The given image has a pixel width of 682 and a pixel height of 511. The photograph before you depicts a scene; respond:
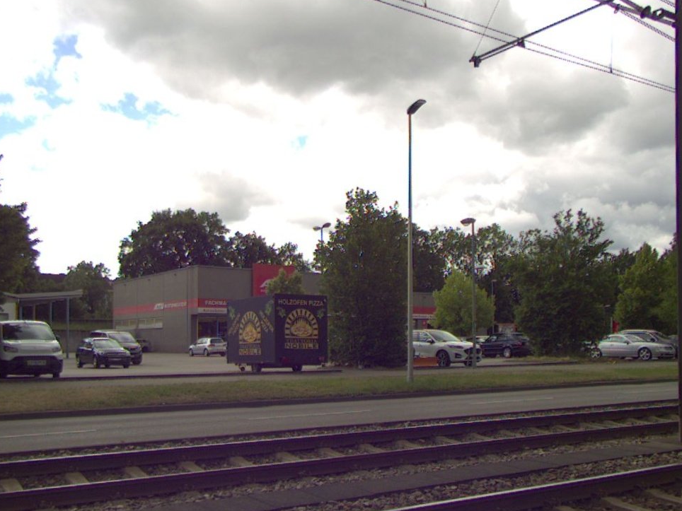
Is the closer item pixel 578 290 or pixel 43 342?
pixel 43 342

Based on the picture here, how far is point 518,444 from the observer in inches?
350

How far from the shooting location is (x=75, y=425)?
444 inches

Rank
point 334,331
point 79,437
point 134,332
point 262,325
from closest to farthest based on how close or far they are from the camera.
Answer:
point 79,437
point 262,325
point 334,331
point 134,332

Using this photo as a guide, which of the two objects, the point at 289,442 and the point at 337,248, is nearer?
the point at 289,442

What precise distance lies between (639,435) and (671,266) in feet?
7.20

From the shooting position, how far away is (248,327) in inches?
999

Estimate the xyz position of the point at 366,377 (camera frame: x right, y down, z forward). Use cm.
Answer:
(70, 340, 2025)

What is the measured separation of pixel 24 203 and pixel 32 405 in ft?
23.0

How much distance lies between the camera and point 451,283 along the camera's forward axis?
178 ft

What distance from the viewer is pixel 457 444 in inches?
330

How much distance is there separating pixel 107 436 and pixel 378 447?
393cm

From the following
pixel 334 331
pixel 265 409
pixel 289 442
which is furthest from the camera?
pixel 334 331

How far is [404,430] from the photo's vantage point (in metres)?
9.88

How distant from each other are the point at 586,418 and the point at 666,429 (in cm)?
158

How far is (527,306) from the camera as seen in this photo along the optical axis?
124 ft

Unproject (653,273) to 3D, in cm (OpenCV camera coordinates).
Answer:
(2880, 183, 6925)

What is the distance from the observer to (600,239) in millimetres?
37300

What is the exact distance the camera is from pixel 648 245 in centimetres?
7081

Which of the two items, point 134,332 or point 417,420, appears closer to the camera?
point 417,420

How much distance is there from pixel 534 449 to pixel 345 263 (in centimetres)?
1930

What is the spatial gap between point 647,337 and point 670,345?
3273 cm

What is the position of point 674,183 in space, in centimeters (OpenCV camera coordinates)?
(434, -88, 991)
